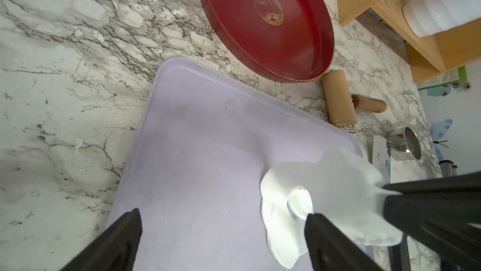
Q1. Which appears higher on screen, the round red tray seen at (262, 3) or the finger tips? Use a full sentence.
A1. In the photo, the round red tray seen at (262, 3) appears higher than the finger tips.

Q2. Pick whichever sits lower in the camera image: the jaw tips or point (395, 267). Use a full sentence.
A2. Point (395, 267) is lower in the camera image.

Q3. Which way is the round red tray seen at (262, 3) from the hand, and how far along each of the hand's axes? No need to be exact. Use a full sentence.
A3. My fingers reach the round red tray seen at (262, 3) once I move 3 inches to the right, 4 inches up and 13 inches forward.

